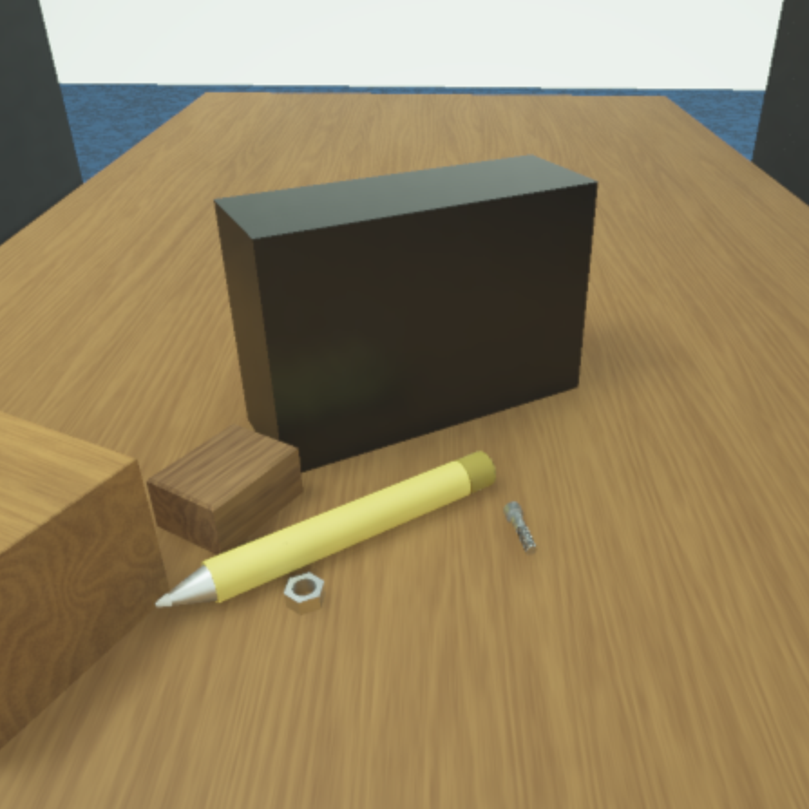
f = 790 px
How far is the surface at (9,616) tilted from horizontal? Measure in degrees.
90

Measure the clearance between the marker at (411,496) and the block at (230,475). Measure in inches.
0.4

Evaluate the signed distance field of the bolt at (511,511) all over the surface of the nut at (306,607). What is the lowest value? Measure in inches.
3.1

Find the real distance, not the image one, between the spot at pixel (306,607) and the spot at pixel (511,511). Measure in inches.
3.6

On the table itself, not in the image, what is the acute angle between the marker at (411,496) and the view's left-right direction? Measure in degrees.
31

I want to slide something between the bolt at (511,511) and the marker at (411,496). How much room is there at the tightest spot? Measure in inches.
0.6

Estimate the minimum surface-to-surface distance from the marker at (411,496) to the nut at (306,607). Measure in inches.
0.2

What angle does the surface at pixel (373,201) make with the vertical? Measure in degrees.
90

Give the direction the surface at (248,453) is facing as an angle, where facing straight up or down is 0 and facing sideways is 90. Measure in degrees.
0

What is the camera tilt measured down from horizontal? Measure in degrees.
32

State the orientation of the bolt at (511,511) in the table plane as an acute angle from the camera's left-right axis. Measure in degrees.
79

